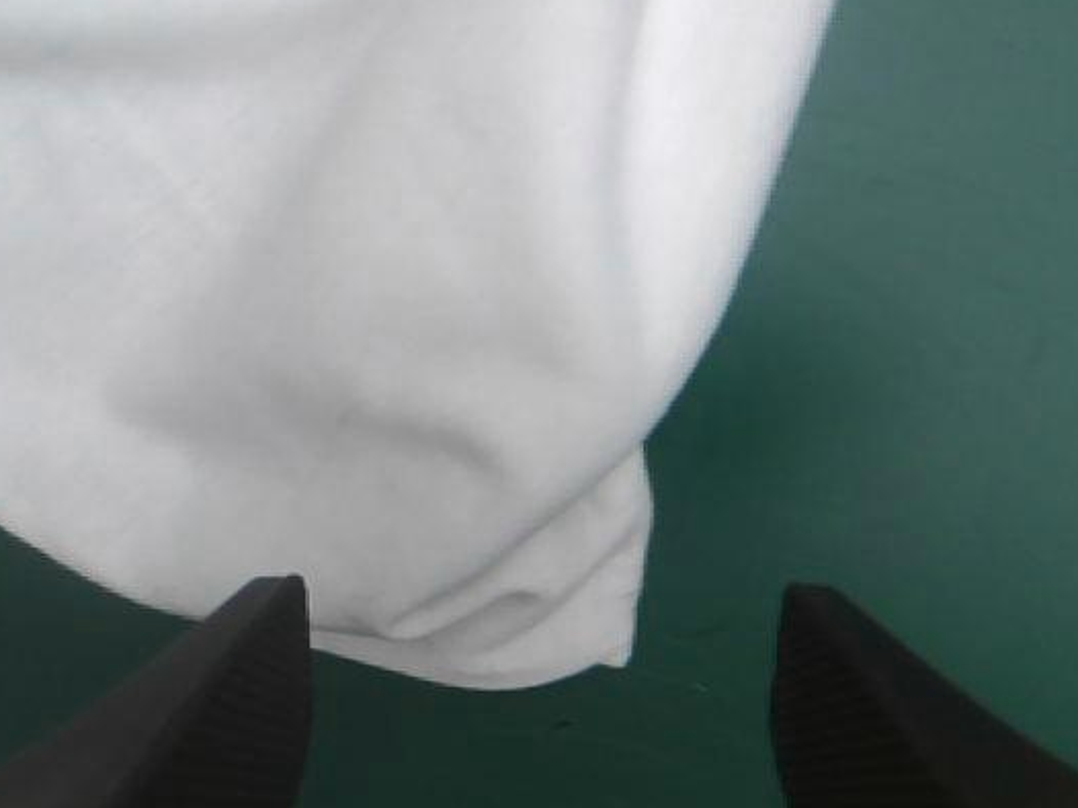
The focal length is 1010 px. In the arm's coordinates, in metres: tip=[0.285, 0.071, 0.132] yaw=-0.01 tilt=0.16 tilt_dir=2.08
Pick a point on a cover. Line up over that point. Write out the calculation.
Cover: pixel (431, 292)
Spot straight below the gripper: (561, 521)
Error right in the picture ≈ -0.022 m
Error up in the picture ≈ 0.038 m
Picture right, in the arm's axes = (cos(yaw), sin(yaw)) = (cos(-0.01), sin(-0.01)) = (1.000, -0.010)
Picture up, in the arm's axes = (-sin(yaw), cos(yaw)) = (0.010, 1.000)
Move = error right × picture right + error up × picture up = -0.022 × (1.000, -0.010) + 0.038 × (0.010, 1.000) = (-0.022, 0.038) m
Target = tip + move = (0.285, 0.071) + (-0.022, 0.038) = (0.263, 0.109) m
Length of the move = √((-0.022)² + 0.038²) = 0.044 m
Lined up to begin with (within 0.02 m)? 0.044 ≥ 0.02, so no
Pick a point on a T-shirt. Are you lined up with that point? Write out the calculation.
T-shirt: pixel (285, 253)
Spot straight below the gripper: (561, 521)
Error right in the picture ≈ -0.047 m
Error up in the picture ≈ 0.043 m
Picture right, in the arm's axes = (cos(yaw), sin(yaw)) = (cos(-0.01), sin(-0.01)) = (1.000, -0.010)
Picture up, in the arm's axes = (-sin(yaw), cos(yaw)) = (0.010, 1.000)
Move = error right × picture right + error up × picture up = -0.047 × (1.000, -0.010) + 0.043 × (0.010, 1.000) = (-0.047, 0.043) m
Target = tip + move = (0.285, 0.071) + (-0.047, 0.043) = (0.238, 0.114) m
Length of the move = √((-0.047)² + 0.043²) = 0.064 m
Lined up (within 0.02 m)? 0.064 ≥ 0.02, so no
